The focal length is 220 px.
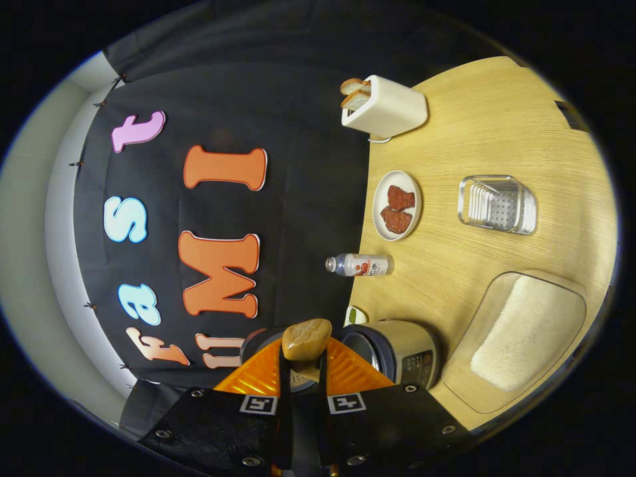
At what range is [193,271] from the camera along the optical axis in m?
0.68

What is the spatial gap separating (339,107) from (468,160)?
585 millimetres

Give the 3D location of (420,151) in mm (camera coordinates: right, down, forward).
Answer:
(269, -255, 459)

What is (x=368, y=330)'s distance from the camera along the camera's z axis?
36.0cm

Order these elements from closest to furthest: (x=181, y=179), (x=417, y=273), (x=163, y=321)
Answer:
(x=417, y=273), (x=181, y=179), (x=163, y=321)

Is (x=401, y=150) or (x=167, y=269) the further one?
(x=167, y=269)

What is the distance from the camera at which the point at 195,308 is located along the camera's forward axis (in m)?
0.70

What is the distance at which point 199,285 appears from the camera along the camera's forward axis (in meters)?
0.69

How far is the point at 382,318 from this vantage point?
614 millimetres

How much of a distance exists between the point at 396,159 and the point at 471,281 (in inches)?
17.50

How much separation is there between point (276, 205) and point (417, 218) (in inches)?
18.22

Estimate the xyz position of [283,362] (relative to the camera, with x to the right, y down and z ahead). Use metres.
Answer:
(-0.018, 0.080, 0.101)

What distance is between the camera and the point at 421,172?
1.531ft

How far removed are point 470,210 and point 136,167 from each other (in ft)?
3.39

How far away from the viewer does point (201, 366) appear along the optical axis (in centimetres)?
76.3

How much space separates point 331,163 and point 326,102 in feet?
0.98

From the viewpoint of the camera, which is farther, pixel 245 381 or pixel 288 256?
pixel 288 256

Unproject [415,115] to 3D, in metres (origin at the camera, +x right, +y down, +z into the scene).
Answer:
(0.233, -0.322, 0.373)

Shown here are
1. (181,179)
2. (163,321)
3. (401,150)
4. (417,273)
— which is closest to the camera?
(417,273)

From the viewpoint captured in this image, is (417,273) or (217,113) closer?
(417,273)

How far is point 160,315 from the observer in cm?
66.6

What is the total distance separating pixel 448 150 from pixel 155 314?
1.19m

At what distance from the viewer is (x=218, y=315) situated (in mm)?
732
